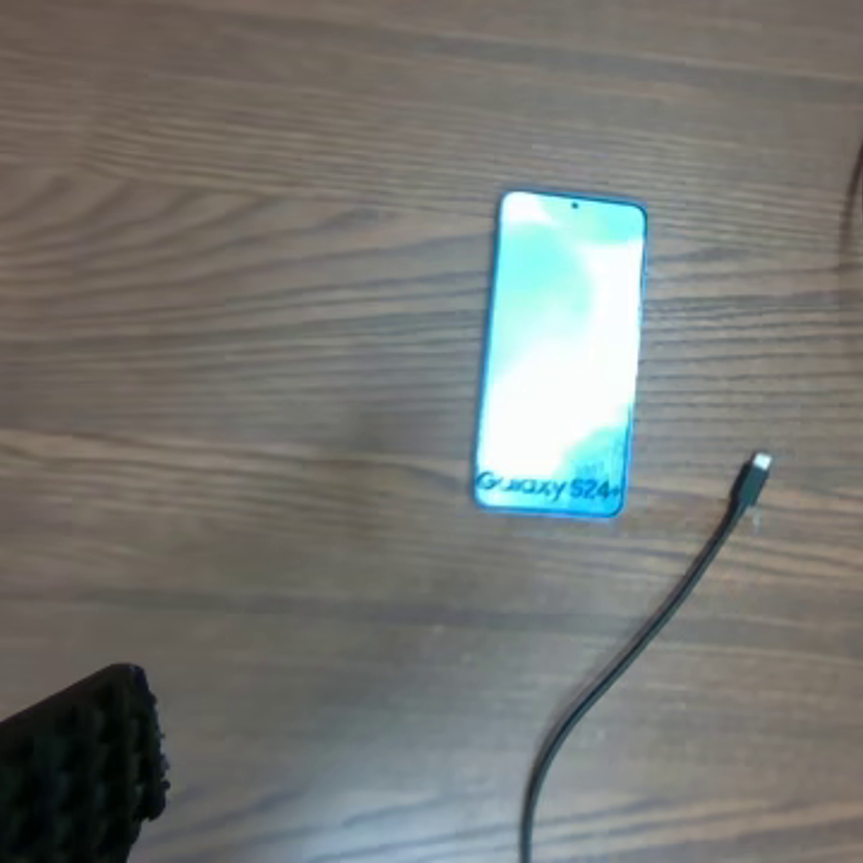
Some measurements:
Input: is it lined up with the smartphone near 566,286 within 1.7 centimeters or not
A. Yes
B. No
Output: B
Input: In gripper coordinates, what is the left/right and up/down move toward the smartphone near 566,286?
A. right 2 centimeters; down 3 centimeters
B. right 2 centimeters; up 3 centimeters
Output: A
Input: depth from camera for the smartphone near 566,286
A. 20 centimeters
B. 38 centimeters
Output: B
